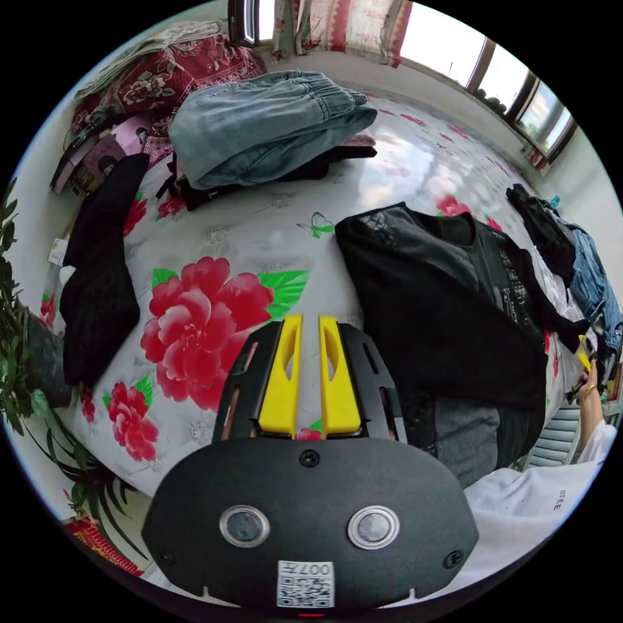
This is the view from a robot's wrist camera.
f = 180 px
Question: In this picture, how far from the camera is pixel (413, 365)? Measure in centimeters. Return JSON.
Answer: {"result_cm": 17.9}

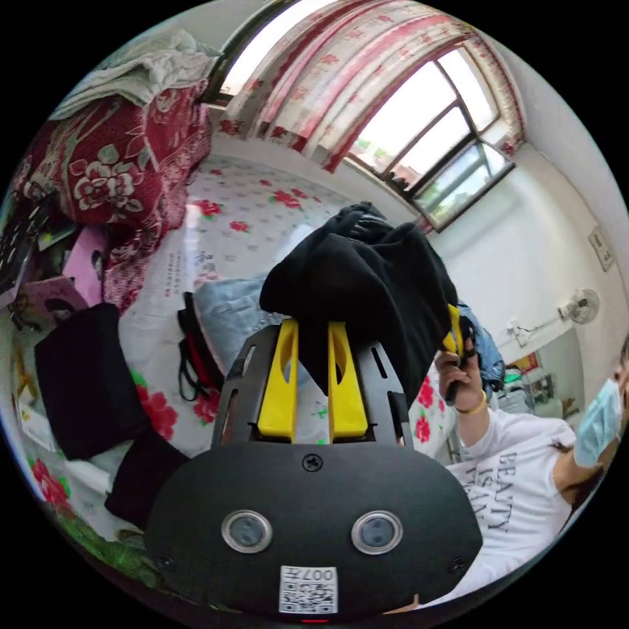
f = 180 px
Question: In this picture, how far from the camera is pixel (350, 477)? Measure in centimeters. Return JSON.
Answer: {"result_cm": 4.1}

